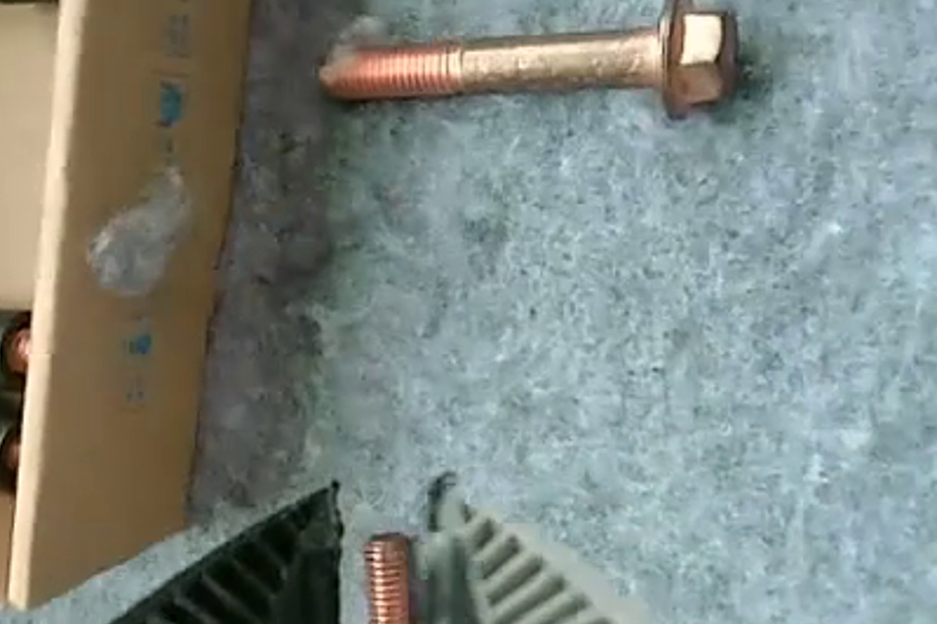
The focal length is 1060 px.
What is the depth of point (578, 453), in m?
0.197
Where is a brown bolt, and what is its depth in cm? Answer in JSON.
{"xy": [684, 55], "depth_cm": 16.9}
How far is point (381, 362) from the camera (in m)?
0.211
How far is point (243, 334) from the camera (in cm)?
22.3
